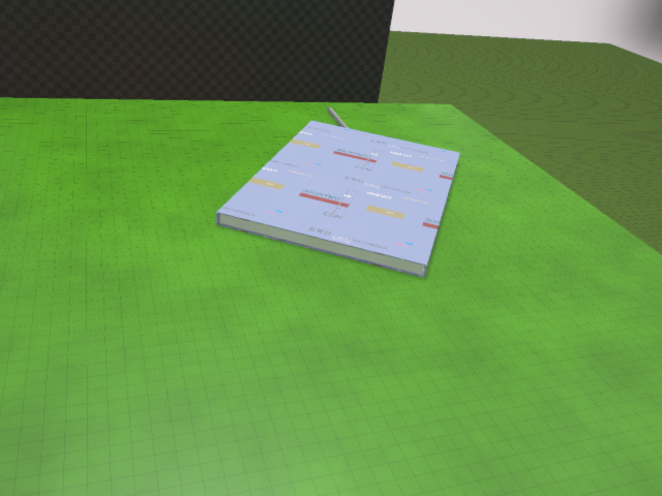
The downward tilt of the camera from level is 31 degrees.
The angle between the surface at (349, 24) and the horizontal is 90 degrees.
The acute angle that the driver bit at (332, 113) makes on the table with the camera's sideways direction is 73 degrees.
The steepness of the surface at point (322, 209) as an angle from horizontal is 0 degrees.
